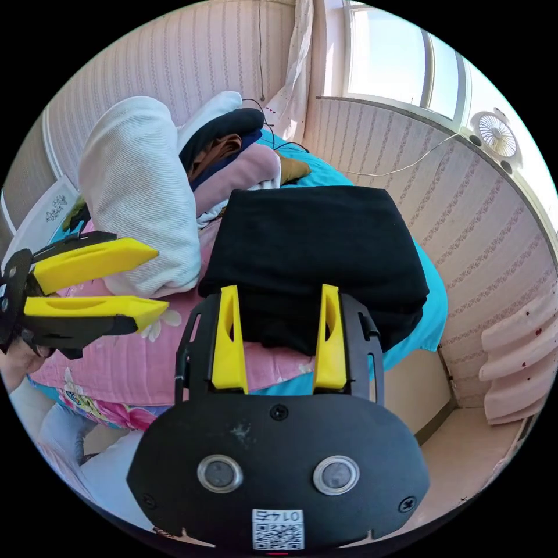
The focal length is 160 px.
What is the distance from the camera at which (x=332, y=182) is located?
41.4cm

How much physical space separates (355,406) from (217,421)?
47mm

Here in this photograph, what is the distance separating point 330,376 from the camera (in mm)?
60

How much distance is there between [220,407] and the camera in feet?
0.145

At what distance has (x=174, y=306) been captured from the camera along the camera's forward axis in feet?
0.647

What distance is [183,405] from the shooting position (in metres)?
0.043

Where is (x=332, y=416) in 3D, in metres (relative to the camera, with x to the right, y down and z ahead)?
(0.017, 0.043, 0.042)

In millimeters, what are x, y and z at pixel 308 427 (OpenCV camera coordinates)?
(9, 45, 39)

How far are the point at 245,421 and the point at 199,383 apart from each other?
28 mm

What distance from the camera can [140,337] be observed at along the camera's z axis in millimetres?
170

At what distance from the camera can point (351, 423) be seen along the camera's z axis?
3.9 centimetres

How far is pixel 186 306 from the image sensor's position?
0.201 meters

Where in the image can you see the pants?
(317, 244)
